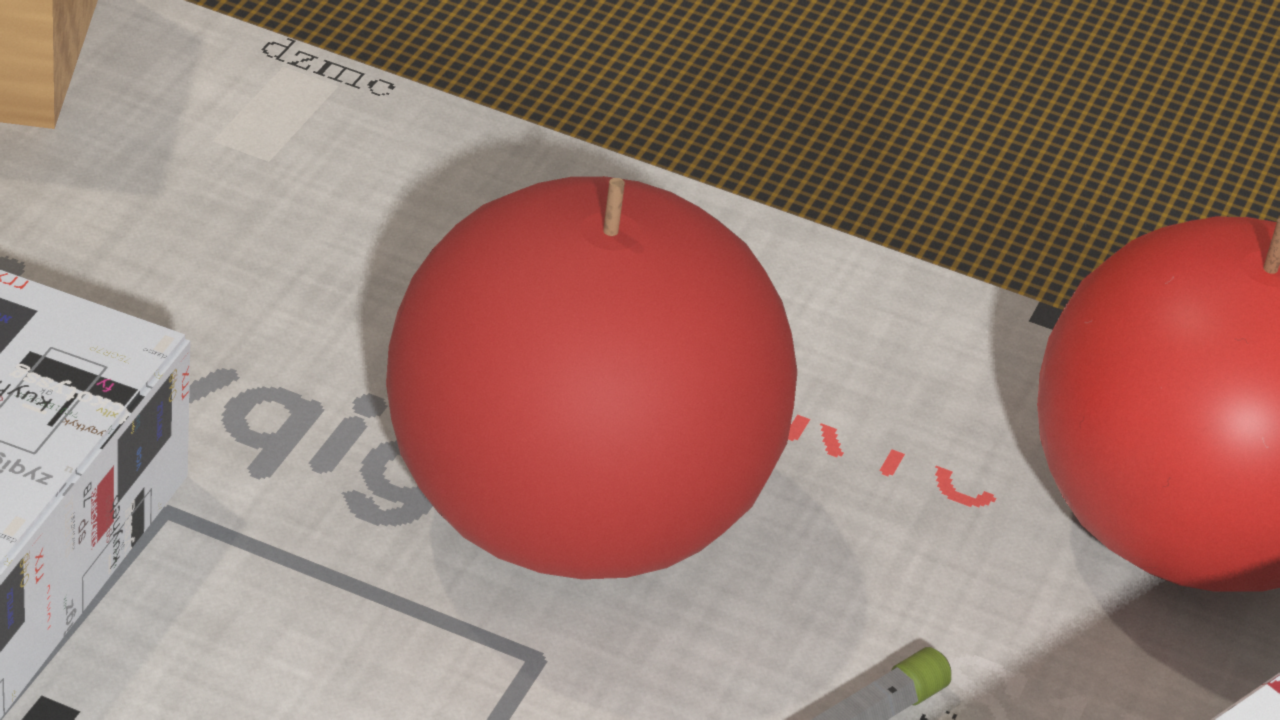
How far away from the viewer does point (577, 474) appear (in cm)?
52.0

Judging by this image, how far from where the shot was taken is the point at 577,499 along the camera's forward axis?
20.57 inches

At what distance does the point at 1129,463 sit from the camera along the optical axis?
54.3cm

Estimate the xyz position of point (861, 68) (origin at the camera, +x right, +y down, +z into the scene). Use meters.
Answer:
(0.128, -0.169, 1.863)

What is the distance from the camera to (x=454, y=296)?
0.529m

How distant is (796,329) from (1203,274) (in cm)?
9.8

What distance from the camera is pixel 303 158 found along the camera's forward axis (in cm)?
64.2

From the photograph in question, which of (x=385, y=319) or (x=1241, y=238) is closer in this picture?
(x=1241, y=238)

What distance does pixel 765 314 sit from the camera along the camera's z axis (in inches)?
21.10

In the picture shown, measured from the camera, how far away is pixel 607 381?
51.7 cm

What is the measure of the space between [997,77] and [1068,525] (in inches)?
51.49

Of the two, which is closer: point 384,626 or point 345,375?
point 384,626

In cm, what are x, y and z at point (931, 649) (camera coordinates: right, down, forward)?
(4.9, 4.9, 54.6)

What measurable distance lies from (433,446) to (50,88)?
0.148 metres

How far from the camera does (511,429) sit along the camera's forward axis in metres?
0.520

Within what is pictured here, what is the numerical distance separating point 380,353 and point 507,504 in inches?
3.20

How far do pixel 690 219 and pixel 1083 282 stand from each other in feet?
0.248

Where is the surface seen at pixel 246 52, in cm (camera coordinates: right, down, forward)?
(-8.2, -6.4, 66.6)

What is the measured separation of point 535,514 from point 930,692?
0.246 ft

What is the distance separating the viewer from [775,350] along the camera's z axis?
0.536 metres

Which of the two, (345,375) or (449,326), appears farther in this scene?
(345,375)
